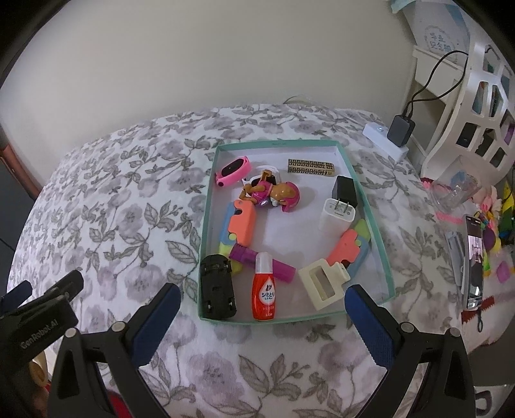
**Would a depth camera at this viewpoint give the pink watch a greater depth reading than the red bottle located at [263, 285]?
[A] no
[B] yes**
[B] yes

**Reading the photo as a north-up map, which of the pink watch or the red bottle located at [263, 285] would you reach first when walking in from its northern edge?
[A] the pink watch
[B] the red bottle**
[A] the pink watch

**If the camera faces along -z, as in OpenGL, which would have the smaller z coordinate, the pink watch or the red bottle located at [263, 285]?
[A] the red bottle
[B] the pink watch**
[B] the pink watch

